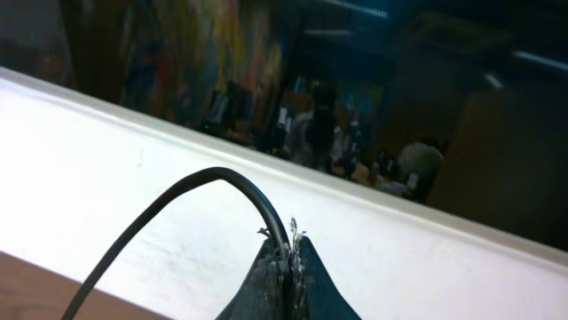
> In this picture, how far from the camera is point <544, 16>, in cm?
approximately 52.0 cm
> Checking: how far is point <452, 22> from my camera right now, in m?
approximately 0.546 m
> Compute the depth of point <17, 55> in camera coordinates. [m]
approximately 0.688 m
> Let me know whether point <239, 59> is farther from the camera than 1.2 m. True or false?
false
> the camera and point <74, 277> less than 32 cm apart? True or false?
false
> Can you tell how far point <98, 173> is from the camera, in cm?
approximately 56.2 cm
